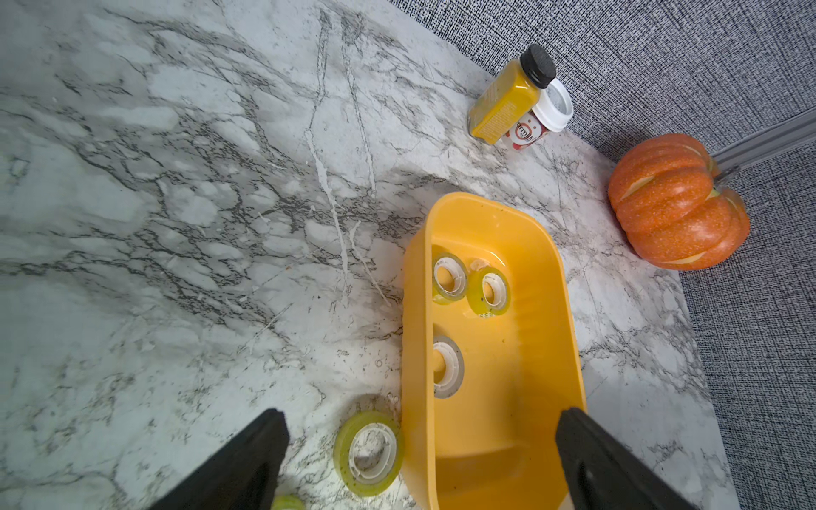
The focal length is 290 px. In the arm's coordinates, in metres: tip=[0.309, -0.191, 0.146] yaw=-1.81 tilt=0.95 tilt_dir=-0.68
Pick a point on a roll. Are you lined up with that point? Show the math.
Roll: pixel (369, 427)
Going straight down, the gripper lands at: (320, 395)
Offset right in the image ≈ 0.034 m
Offset up in the image ≈ -0.020 m
Image right, in the arm's axes = (cos(yaw), sin(yaw)) = (cos(-1.81), sin(-1.81)) = (-0.237, -0.972)
Image up, in the arm's axes = (-sin(yaw), cos(yaw)) = (0.972, -0.237)
Move = offset right × image right + offset up × image up = 0.034 × (-0.237, -0.972) + (-0.020) × (0.972, -0.237) = (-0.027, -0.028) m
Goal = tip + move = (0.309, -0.191) + (-0.027, -0.028) = (0.282, -0.219) m
Distance to move = √((-0.027)² + (-0.028)²) = 0.039 m
Lined up (within 0.02 m)? 0.039 ≥ 0.02, so no
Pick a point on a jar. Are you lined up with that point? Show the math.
Jar: pixel (548, 117)
Going straight down, the gripper lands at: (320, 395)
Offset right in the image ≈ 0.220 m
Offset up in the image ≈ 0.284 m
Image right, in the arm's axes = (cos(yaw), sin(yaw)) = (cos(-1.81), sin(-1.81)) = (-0.237, -0.972)
Image up, in the arm's axes = (-sin(yaw), cos(yaw)) = (0.972, -0.237)
Move = offset right × image right + offset up × image up = 0.220 × (-0.237, -0.972) + 0.284 × (0.972, -0.237) = (0.224, -0.281) m
Goal = tip + move = (0.309, -0.191) + (0.224, -0.281) = (0.533, -0.472) m
Distance to move = √(0.224² + (-0.281)²) = 0.359 m
Lined up (within 0.02 m)? 0.359 ≥ 0.02, so no
